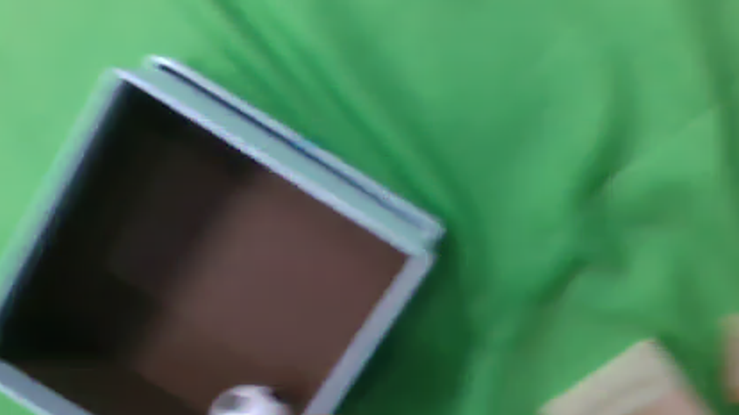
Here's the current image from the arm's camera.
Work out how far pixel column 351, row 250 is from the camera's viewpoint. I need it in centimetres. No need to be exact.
38 centimetres

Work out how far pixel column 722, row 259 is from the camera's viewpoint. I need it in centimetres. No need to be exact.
36 centimetres

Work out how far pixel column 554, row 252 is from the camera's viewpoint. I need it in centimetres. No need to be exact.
37 centimetres

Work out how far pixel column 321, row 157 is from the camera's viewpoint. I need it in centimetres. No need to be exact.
37 centimetres

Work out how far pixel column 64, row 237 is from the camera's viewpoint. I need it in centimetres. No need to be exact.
39 centimetres

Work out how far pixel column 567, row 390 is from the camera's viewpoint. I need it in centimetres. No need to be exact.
38 centimetres

